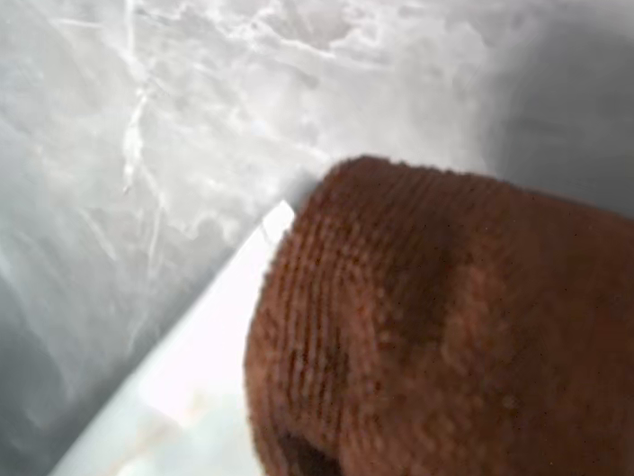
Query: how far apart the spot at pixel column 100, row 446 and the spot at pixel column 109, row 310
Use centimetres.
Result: Approximately 3.2 centimetres.
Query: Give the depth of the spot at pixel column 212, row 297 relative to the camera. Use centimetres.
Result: It's about 14.4 centimetres away.
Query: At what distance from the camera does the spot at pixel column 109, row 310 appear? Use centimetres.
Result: It's about 16.8 centimetres away.
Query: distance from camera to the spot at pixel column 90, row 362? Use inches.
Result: That's 7.1 inches.
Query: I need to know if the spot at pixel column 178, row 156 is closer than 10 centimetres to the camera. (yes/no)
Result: no
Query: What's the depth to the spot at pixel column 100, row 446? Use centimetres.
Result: Around 16.9 centimetres.
